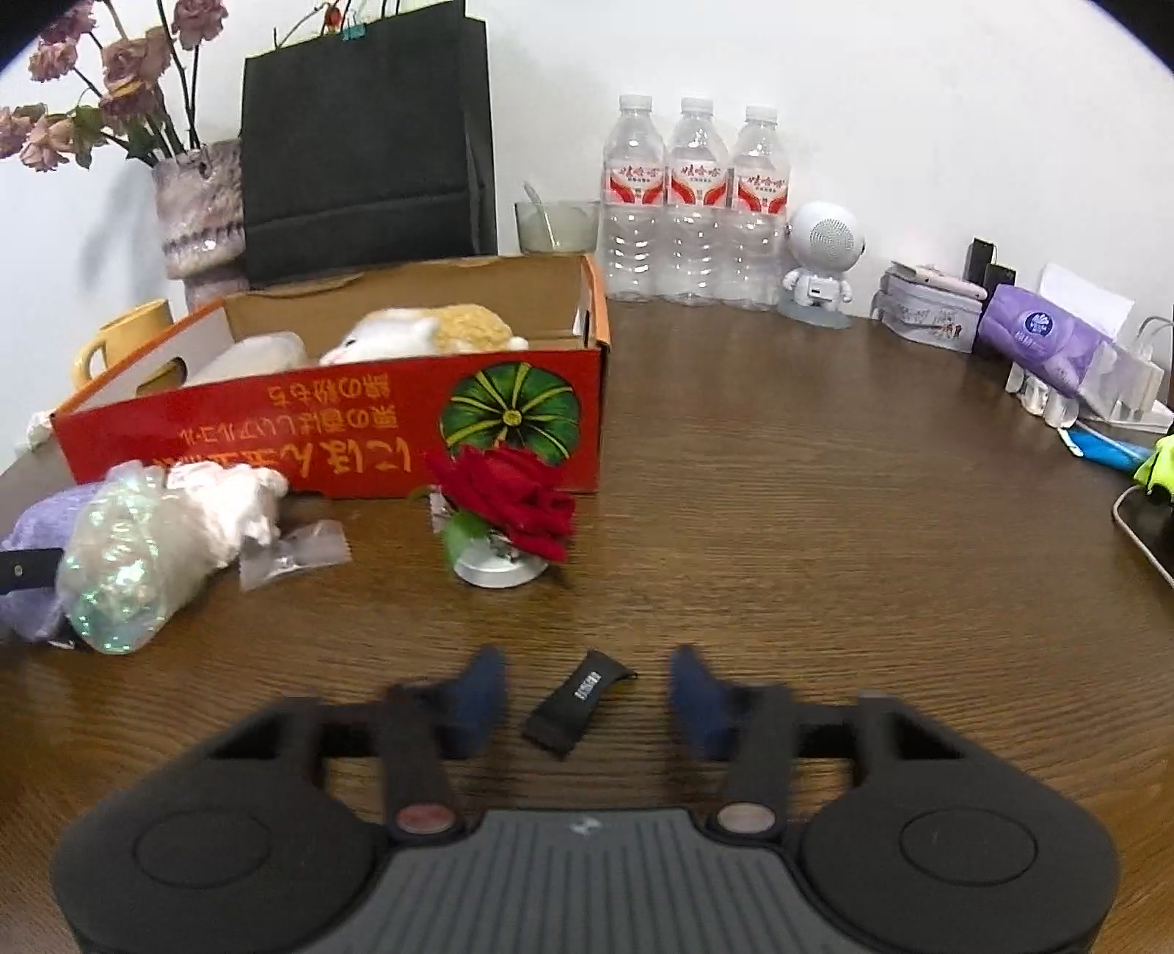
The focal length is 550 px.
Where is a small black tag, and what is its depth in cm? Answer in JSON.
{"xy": [580, 701], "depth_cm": 15.4}
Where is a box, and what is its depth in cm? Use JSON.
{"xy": [353, 434], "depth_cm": 22.1}
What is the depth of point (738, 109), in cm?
42.9
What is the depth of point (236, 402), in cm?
20.4
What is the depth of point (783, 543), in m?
0.223
